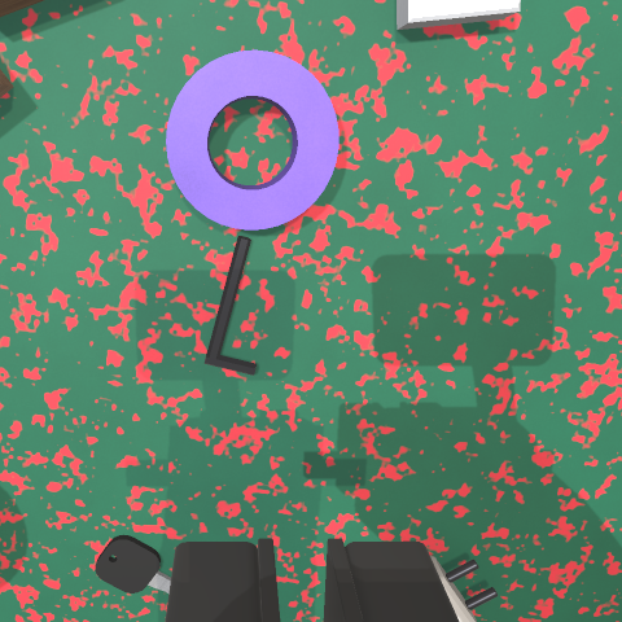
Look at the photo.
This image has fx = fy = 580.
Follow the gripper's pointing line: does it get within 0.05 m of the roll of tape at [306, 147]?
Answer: no
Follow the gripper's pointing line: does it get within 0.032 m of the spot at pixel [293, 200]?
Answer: no
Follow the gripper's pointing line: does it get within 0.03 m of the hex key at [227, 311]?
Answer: yes
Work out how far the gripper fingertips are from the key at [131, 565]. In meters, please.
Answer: approx. 0.202 m
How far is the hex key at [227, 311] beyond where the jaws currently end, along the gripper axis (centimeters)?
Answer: approx. 14.8 cm
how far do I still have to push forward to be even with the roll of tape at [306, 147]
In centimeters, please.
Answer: approx. 13.5 cm
